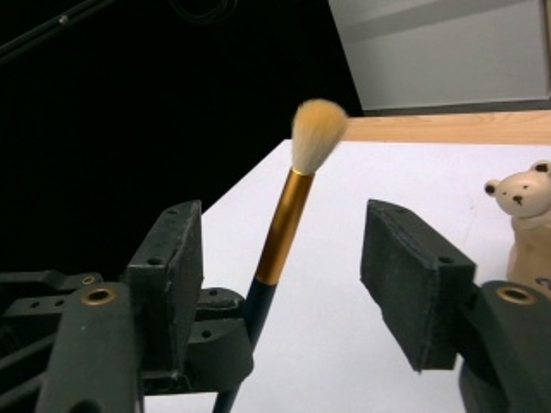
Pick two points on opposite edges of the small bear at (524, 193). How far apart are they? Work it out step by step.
Real size ≈ 3.1 cm
Edge pixels: (517, 173), (538, 226)
Size in pixels = sqrt((538 - 517)^2 + (226 - 173)^2) = 57 px
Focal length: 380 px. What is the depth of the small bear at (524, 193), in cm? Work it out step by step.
Depth = focal length * real size / size in pixels = 380 * 3.1 / 57 = 20.7 cm
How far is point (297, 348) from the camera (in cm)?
30.9
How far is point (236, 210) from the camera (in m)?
0.537
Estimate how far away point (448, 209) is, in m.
0.348
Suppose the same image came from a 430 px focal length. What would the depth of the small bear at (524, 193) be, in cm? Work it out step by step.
Depth = focal length * real size / size in pixels = 430 * 3.1 / 57 = 23.4 cm
